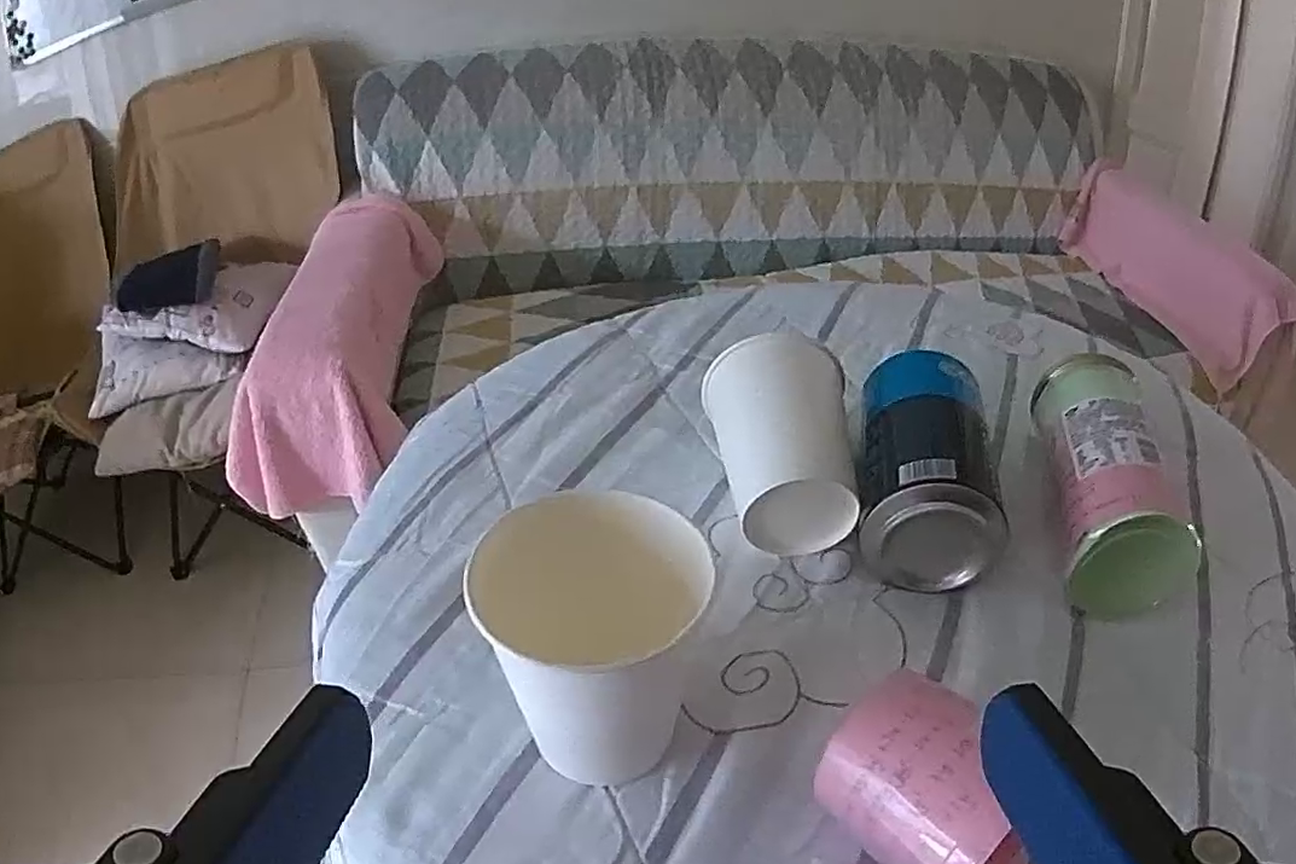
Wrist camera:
As a diptych made by cutting this image in two, which panel omits the green-and-pink can at (1133, 545), right or left?
Left
Would the blue-black can at (931, 506) have to move leftward in the picture to reach its centre?
Yes
Which way should the wrist shift in the image, right or left, to go from hovering above the blue-black can at (931, 506) to hovering above the green-and-pink can at (1133, 545)?
Right
Scanning the photo from top to bottom, do you reach the pink cup at (899, 775) after the blue-black can at (931, 506)?
Yes
